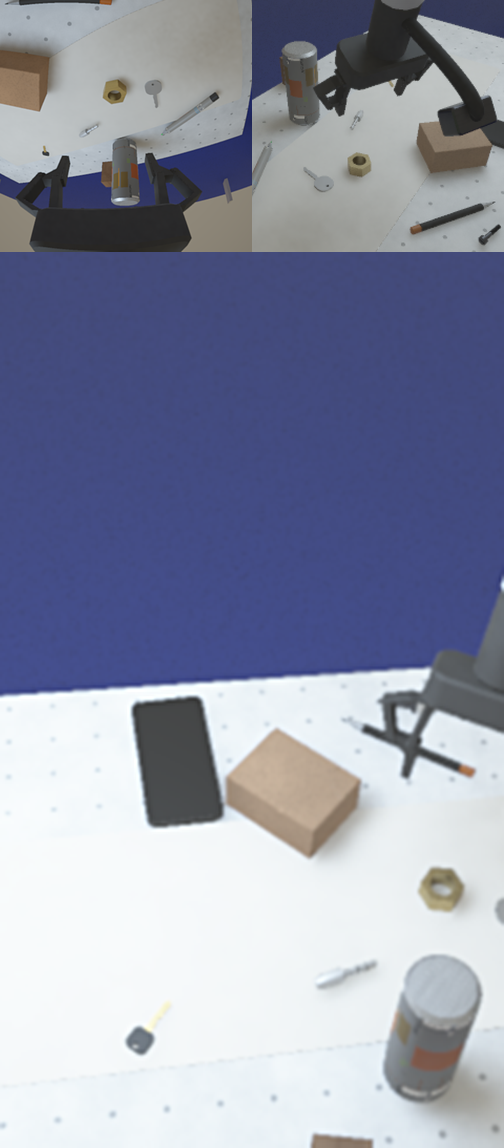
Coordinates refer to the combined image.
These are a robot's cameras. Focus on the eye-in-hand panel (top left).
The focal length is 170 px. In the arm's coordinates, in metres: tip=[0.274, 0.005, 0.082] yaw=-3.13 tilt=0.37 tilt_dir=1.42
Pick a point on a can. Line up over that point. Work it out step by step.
Can: pixel (125, 173)
Where the gripper would land: (109, 90)
Error right in the image ≈ 0.028 m
Error up in the image ≈ -0.139 m
Image right, in the arm's axes = (cos(yaw), sin(yaw)) = (cos(-3.13), sin(-3.13)) = (-1.000, -0.012)
Image up, in the arm's axes = (-sin(yaw), cos(yaw)) = (0.012, -1.000)
Move = error right × image right + error up × image up = 0.028 × (-1.000, -0.012) + (-0.139) × (0.012, -1.000) = (-0.030, 0.139) m
Target = tip + move = (0.274, 0.005) + (-0.030, 0.139) = (0.244, 0.144) m
Distance to move = √((-0.030)² + 0.139²) = 0.142 m
Already lined up (within 0.02 m)? 0.142 ≥ 0.02, so no
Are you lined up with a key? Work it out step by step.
Key: pixel (153, 89)
Where the gripper would land: (109, 90)
Error right in the image ≈ 0.067 m
Error up in the image ≈ -0.008 m
Image right, in the arm's axes = (cos(yaw), sin(yaw)) = (cos(-3.13), sin(-3.13)) = (-1.000, -0.012)
Image up, in the arm's axes = (-sin(yaw), cos(yaw)) = (0.012, -1.000)
Move = error right × image right + error up × image up = 0.067 × (-1.000, -0.012) + (-0.008) × (0.012, -1.000) = (-0.067, 0.007) m
Target = tip + move = (0.274, 0.005) + (-0.067, 0.007) = (0.207, 0.012) m
Distance to move = √((-0.067)² + 0.007²) = 0.067 m
Lined up (within 0.02 m)? 0.067 ≥ 0.02, so no
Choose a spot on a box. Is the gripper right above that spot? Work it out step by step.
Box: pixel (15, 78)
Where the gripper would land: (109, 90)
Error right in the image ≈ -0.121 m
Error up in the image ≈ 0.044 m
Image right, in the arm's axes = (cos(yaw), sin(yaw)) = (cos(-3.13), sin(-3.13)) = (-1.000, -0.012)
Image up, in the arm's axes = (-sin(yaw), cos(yaw)) = (0.012, -1.000)
Move = error right × image right + error up × image up = -0.121 × (-1.000, -0.012) + 0.044 × (0.012, -1.000) = (0.122, -0.043) m
Target = tip + move = (0.274, 0.005) + (0.122, -0.043) = (0.396, -0.038) m
Distance to move = √(0.122² + (-0.043)²) = 0.129 m
Lined up (within 0.02 m)? 0.129 ≥ 0.02, so no
